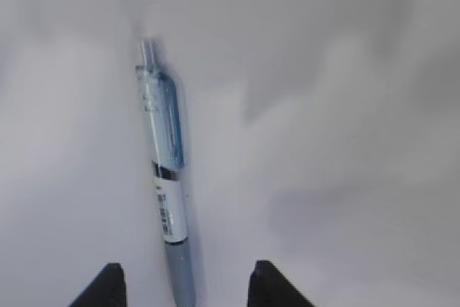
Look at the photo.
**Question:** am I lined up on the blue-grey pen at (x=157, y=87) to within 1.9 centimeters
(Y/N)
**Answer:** N

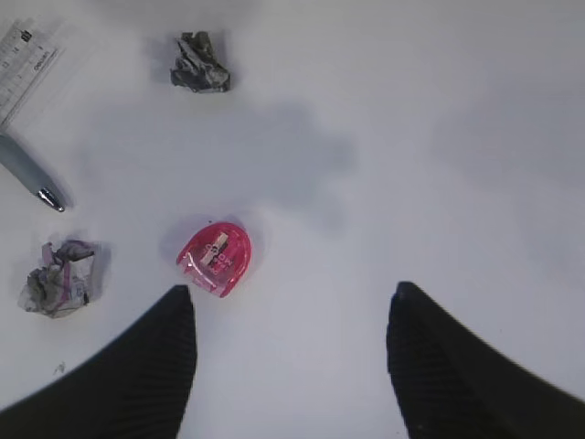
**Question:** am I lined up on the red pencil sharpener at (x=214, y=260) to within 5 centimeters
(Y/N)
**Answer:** N

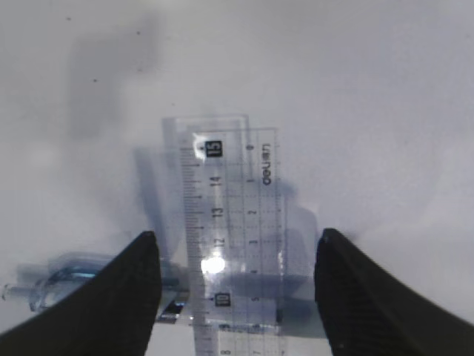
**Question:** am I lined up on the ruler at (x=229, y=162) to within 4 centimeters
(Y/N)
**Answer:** Y

